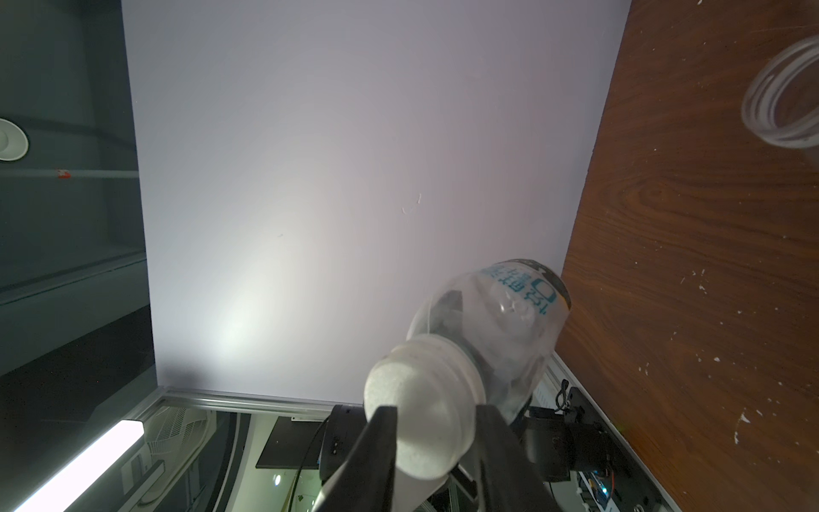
- the white cap at (439, 418) alignment move from the gripper's centerline (cm; count left and down as positive): [-0.4, -0.7]
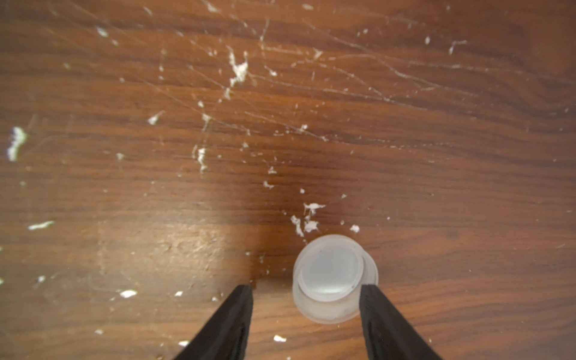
- the white cap alignment move from the gripper's centerline (cm; positive means left and down): [-1.9, -0.3]
